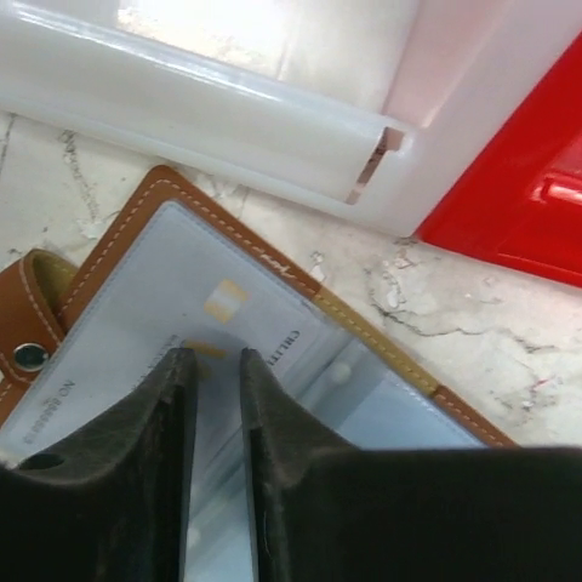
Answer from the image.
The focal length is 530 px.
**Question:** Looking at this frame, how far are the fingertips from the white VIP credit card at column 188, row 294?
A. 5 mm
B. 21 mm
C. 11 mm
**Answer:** B. 21 mm

